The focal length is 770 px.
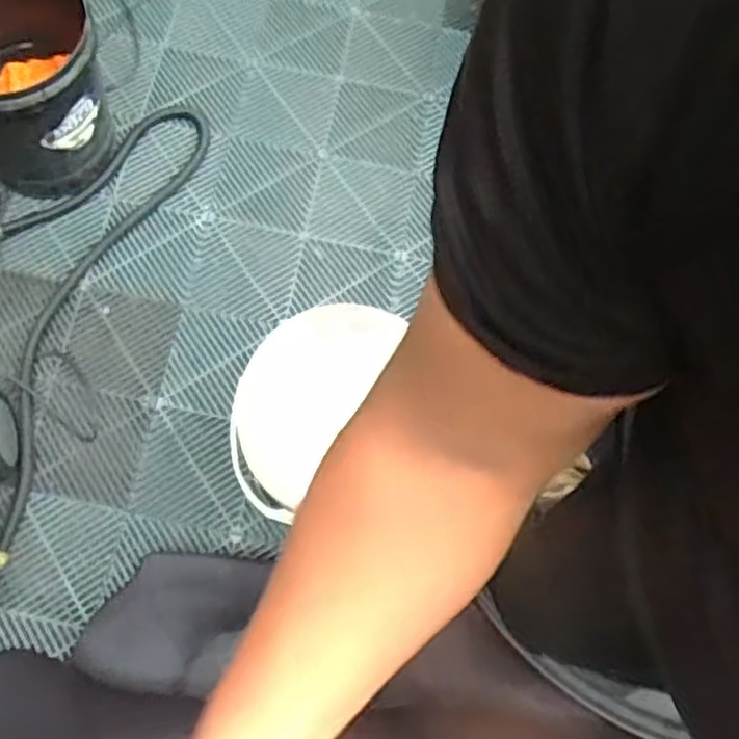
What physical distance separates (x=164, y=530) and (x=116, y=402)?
25.2cm

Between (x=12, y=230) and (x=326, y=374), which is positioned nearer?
(x=326, y=374)

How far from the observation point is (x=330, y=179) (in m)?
1.66

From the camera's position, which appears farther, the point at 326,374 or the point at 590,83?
the point at 326,374

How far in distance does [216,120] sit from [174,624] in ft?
3.48

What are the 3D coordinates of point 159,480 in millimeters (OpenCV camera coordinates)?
(-378, 199, 1379)

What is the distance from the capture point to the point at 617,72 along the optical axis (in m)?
0.21

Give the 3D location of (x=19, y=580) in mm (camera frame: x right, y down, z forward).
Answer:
(-598, 360, 1299)

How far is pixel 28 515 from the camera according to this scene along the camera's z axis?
1.33m

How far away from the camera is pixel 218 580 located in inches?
48.02

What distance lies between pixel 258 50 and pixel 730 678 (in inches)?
68.91

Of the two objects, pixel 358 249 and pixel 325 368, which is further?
pixel 358 249

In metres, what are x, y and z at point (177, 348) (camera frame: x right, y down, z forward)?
(-0.371, -0.040, 1.466)

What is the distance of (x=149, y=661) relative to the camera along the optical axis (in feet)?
3.83

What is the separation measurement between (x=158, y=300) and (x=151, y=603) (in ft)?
1.96

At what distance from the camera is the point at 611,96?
0.21 meters

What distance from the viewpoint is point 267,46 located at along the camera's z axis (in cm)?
182.0

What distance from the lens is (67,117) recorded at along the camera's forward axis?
134.0 centimetres

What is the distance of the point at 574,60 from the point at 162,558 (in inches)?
44.34

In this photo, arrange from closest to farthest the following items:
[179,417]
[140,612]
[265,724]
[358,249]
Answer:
[265,724]
[140,612]
[179,417]
[358,249]

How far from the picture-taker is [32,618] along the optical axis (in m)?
1.29

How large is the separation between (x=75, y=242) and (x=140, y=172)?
218mm

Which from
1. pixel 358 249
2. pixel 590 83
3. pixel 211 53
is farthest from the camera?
pixel 211 53
